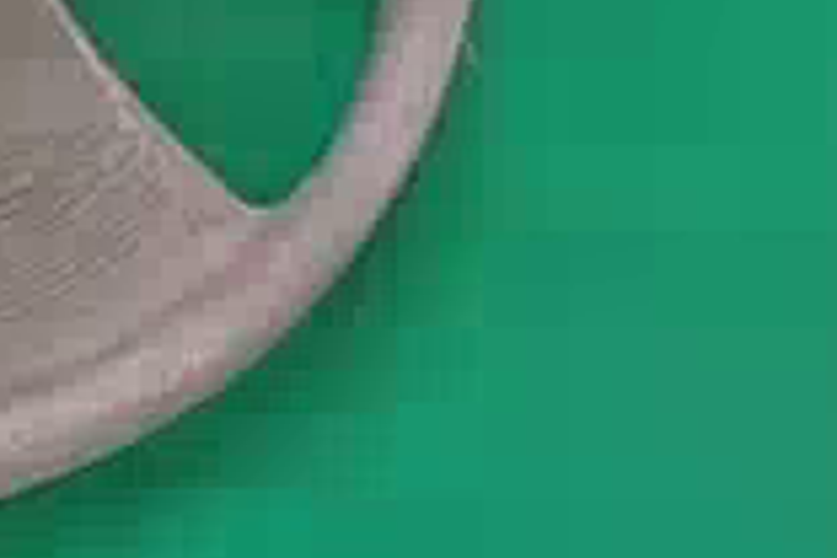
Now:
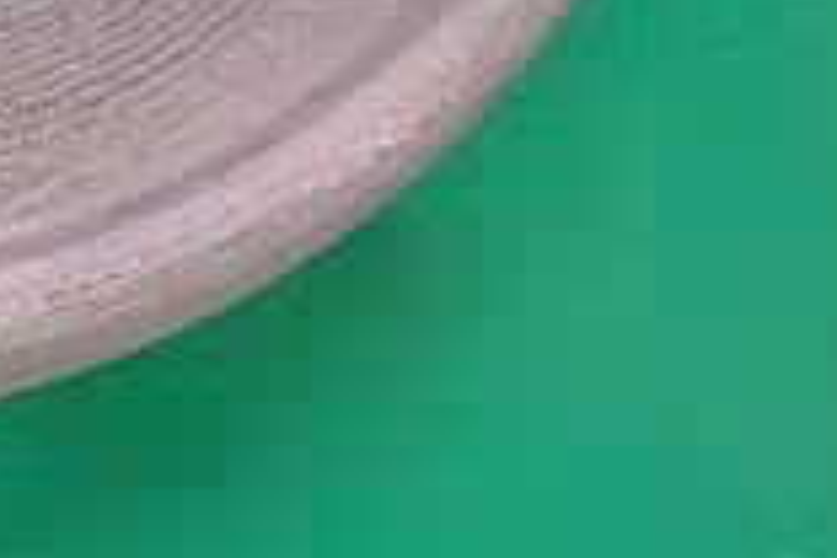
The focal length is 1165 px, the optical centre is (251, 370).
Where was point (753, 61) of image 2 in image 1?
[791, 155]
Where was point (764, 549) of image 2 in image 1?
out of view
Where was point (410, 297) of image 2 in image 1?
[487, 408]
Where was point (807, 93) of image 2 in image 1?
out of view
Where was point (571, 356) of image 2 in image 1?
[645, 448]
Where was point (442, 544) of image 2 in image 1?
out of view
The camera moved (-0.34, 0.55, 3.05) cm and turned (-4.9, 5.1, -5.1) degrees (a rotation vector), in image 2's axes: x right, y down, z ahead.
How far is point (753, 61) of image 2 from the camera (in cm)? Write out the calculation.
Match in image 1: (791, 155)
Lens distortion: small
Without the rotation = (791, 155) rotated by (4.9, -5.1, 5.1) degrees = (699, 104)
Shift in x = 699 - 753 = -54 px
Pixels from centre = 699 - 251 = 448 px
Depth = (focal length * move right - pixels from centre * move ahead) / shift = (1165 * (-0.34) - 448 * 3.05) / (-54) = (-396.1 - 1366.4) / (-54) = -1762.5 / (-54) = 32.6 cm
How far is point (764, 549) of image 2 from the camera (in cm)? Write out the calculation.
Match in image 1: out of view, so can't triangulate
Depth by eye ≈ 32.8 cm
